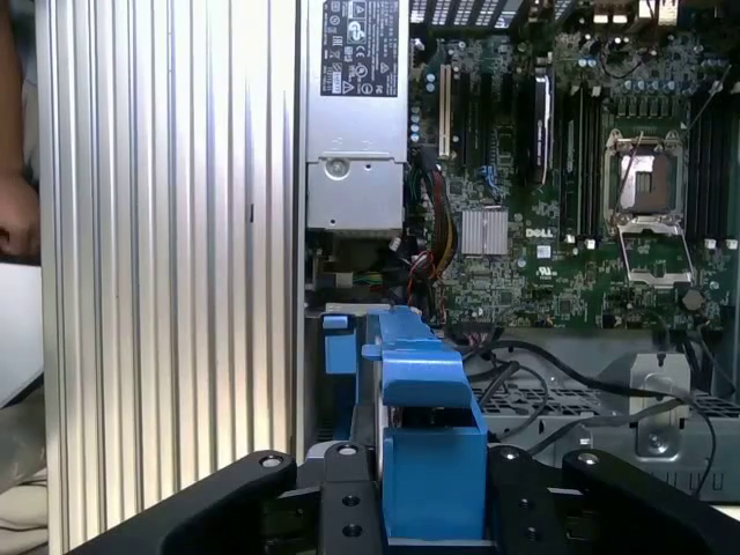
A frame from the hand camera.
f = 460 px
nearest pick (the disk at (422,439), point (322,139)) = the disk at (422,439)
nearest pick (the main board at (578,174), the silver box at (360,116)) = the silver box
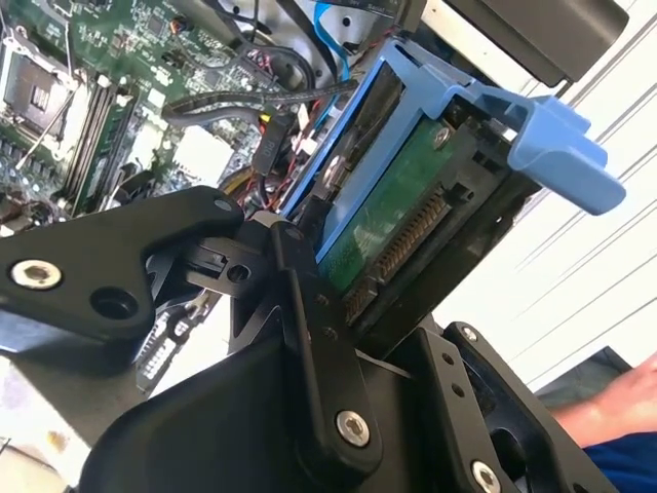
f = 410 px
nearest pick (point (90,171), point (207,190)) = point (207,190)
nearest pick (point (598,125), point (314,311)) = point (314,311)
